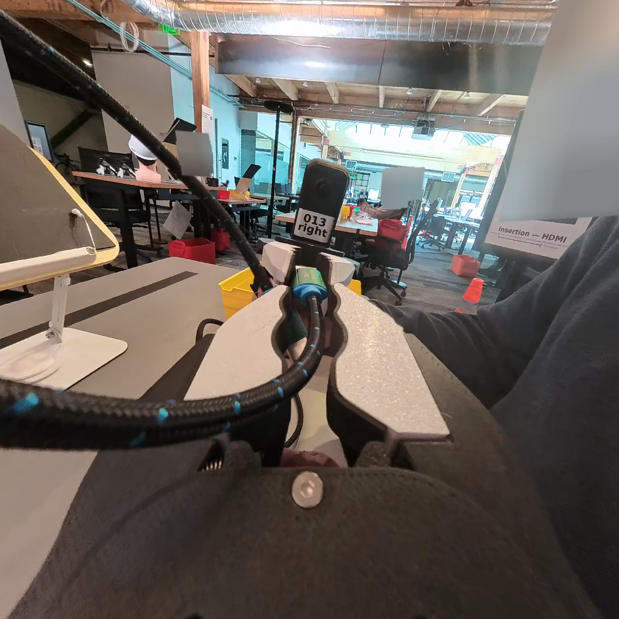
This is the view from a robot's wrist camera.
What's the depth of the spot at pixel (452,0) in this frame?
2.90 m
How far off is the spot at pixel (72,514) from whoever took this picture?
0.05 m
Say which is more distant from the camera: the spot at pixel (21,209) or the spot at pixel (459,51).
the spot at pixel (459,51)
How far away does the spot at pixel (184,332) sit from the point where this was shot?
0.54 m
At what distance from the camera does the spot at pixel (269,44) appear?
3.65 m
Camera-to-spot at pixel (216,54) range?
3.90 m
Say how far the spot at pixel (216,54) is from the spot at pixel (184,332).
5.25 m
